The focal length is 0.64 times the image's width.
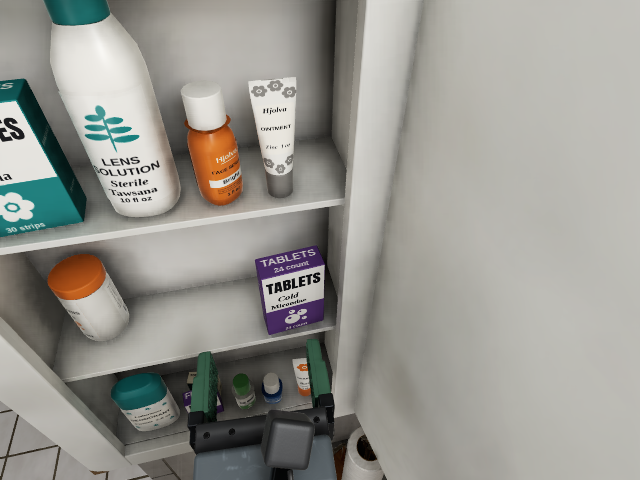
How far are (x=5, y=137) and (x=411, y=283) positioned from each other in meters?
0.295

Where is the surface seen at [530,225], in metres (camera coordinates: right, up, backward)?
(0.101, 0.007, -0.199)

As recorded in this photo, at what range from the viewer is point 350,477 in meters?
0.773

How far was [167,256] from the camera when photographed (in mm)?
466

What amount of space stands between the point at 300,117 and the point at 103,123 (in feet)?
0.572

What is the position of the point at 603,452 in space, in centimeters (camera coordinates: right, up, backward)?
(13.4, -10.1, -19.7)

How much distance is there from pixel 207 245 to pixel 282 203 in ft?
0.556

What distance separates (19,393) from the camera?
1.308 ft

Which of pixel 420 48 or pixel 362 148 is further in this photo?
pixel 362 148

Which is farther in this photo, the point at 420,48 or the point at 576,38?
the point at 420,48

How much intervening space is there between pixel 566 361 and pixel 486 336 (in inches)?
2.28

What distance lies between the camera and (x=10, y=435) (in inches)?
70.88

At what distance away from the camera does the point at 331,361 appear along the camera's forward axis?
63.7 centimetres

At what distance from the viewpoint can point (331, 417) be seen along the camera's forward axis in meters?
0.311

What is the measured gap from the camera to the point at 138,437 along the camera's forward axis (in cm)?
57.4

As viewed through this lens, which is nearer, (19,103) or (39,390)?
(19,103)

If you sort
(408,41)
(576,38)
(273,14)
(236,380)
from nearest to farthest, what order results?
(576,38), (408,41), (273,14), (236,380)

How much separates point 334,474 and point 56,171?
0.278 metres

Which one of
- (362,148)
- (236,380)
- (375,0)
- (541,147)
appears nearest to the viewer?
(541,147)

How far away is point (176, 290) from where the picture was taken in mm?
508

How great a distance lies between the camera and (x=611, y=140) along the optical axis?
0.499ft

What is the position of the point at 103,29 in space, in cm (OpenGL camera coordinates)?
(-12.3, 11.9, -23.5)

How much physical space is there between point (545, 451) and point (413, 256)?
0.479ft
